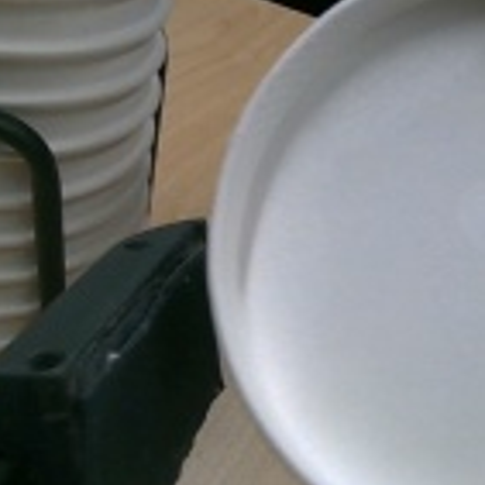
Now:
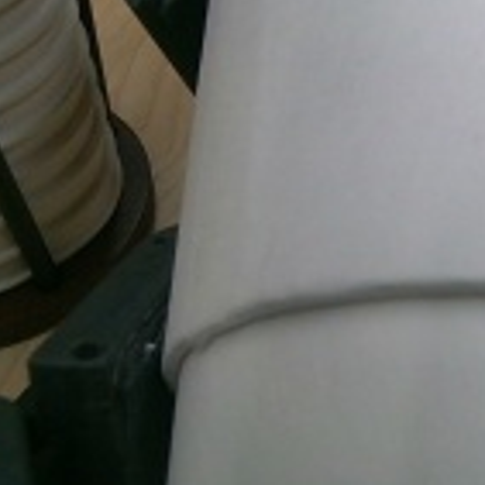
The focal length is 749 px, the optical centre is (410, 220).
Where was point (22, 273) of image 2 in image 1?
hidden
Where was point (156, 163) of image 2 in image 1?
hidden
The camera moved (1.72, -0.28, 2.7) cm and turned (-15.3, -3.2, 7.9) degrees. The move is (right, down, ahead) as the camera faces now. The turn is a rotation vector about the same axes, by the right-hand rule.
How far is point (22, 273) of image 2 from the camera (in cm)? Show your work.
In image 1: hidden, so can't triangulate
Estimated depth ≈ 21.6 cm
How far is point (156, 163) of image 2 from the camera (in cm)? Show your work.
In image 1: hidden, so can't triangulate
Estimated depth ≈ 27.0 cm
